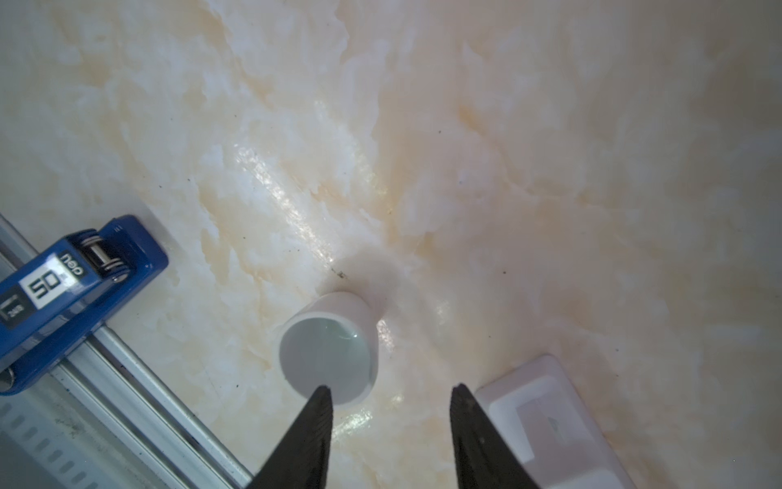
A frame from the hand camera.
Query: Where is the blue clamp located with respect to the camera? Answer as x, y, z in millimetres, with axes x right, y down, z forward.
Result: (-143, 19, 120)
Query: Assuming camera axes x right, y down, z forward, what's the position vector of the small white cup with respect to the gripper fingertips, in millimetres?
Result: (-29, -2, 39)
